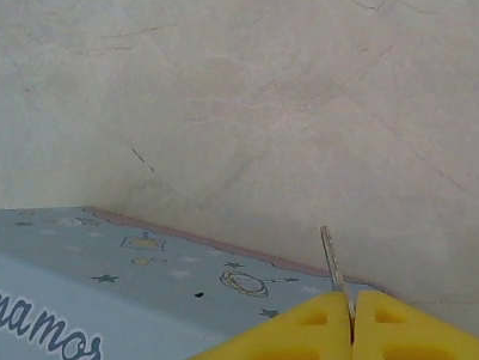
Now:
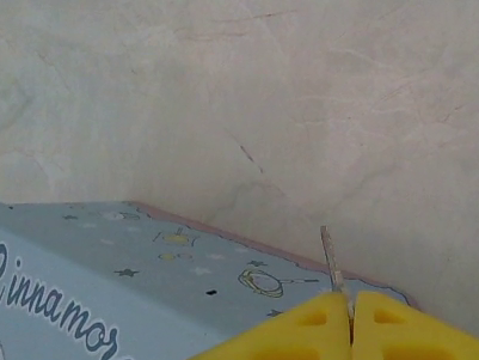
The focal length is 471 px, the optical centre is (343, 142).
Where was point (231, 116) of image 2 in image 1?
[122, 123]
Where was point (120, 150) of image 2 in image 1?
[14, 165]
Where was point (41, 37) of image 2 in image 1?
out of view
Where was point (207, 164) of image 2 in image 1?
[101, 169]
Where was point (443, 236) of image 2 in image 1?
[308, 207]
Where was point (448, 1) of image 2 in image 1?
[301, 10]
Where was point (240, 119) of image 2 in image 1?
[131, 124]
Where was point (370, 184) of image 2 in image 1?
[247, 170]
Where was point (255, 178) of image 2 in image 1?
[146, 177]
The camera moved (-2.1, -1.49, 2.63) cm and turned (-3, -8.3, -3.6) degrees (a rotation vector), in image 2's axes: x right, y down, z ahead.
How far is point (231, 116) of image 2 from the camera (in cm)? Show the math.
In image 1: (122, 123)
Lens distortion: small
Without the rotation = (122, 123) rotated by (3, 8.3, 3.6) degrees = (202, 89)
Shift in x = 202 − 231 = -29 px
Pixels from centre = 202 − 343 = -141 px
Depth = (focal length × move right − pixels from centre × move ahead) / shift = (471 × (-2.1) − (-141) × 2.63) / (-29) = (-989.1 − (-370.83)) / (-29) = -618.27 / (-29) = 21.3 cm
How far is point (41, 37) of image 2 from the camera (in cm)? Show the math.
In image 1: out of view, so can't triangulate
Depth by eye ≈ 29.7 cm
